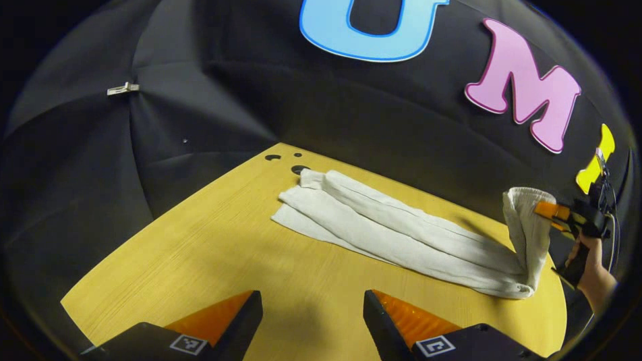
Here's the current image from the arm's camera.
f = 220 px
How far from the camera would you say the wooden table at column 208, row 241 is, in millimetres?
289 millimetres
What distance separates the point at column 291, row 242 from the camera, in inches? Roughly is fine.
13 inches
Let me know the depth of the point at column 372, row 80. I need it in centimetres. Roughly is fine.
44 centimetres
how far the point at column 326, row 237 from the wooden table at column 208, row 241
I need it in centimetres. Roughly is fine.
20 centimetres
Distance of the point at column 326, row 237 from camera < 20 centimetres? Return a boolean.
false
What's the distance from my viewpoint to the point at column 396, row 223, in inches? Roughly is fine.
17 inches
